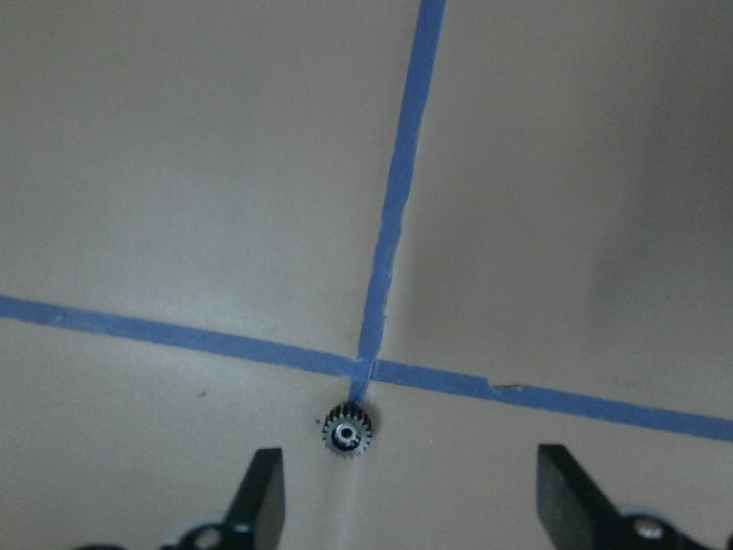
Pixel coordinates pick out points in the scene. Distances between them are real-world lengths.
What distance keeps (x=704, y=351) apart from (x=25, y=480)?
0.318 meters

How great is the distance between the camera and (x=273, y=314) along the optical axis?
9.32 inches

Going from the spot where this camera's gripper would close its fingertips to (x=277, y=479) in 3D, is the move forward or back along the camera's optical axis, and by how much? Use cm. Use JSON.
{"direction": "back", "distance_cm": 2.9}

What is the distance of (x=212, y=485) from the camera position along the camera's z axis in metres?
0.250

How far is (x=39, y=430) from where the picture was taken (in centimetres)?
24.9

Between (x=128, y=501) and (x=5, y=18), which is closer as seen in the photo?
(x=5, y=18)

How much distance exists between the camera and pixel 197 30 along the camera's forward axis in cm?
22.1

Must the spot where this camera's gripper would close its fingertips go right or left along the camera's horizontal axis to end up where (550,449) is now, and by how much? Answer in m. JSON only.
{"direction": "right", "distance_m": 0.036}

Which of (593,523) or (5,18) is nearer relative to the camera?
(593,523)

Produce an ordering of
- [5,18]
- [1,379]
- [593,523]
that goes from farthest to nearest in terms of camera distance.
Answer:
[1,379] → [5,18] → [593,523]

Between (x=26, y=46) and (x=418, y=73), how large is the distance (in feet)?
0.546

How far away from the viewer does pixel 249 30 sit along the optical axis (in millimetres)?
220

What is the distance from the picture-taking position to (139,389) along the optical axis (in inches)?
9.62

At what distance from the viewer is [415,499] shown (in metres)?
0.247

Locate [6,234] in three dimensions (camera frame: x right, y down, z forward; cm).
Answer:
(-16.2, -1.8, 23.7)

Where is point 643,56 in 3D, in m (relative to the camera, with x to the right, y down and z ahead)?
(0.111, -0.089, 0.215)

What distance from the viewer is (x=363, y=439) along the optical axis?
0.785ft

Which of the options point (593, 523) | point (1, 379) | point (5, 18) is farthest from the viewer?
point (1, 379)

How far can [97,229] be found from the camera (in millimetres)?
235

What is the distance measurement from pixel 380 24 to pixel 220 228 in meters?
0.109

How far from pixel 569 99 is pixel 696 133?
55 millimetres

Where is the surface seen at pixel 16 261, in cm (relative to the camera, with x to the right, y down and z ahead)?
(-15.8, -0.6, 23.8)

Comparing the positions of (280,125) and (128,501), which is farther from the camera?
(128,501)

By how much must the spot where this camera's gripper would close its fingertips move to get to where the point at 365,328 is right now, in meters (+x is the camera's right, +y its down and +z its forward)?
(-0.013, -0.034, 0.076)

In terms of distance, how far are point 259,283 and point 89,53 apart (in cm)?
12.0

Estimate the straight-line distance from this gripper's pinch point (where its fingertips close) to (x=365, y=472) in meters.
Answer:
0.093

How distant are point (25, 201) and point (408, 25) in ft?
0.597
